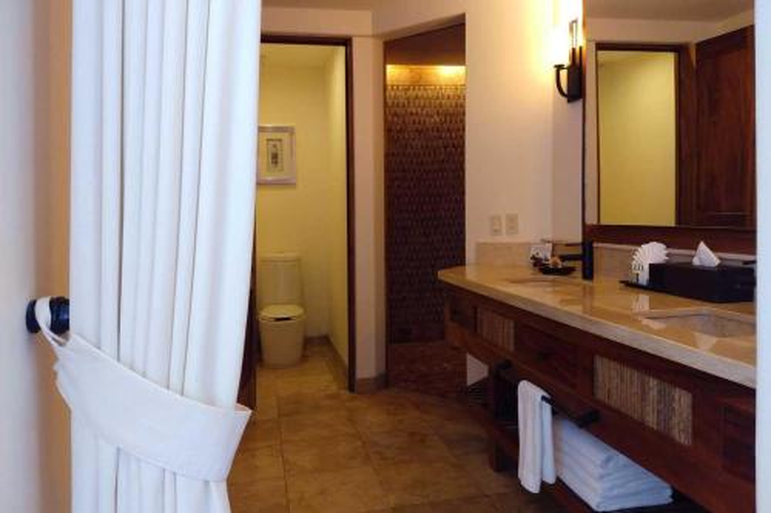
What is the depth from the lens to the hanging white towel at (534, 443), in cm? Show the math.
Edges: (535, 385), (536, 493)
True size across the line of sight ≈ 33.7 cm
Apparent size = √((536 − 535)² + (493 − 385)²) = 108 px
Focal length ≈ 560 px
Depth = focal length × true size ÷ apparent size = 560 × 33.7 ÷ 108 = 174.7 cm
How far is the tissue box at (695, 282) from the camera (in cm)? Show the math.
Edges: (648, 280), (756, 284)
True size across the line of sight ≈ 31.7 cm
Apparent size = √((756 − 648)² + (284 − 280)²) = 108 px
Depth = focal length × true size ÷ apparent size = 560 × 31.7 ÷ 108 = 164.4 cm
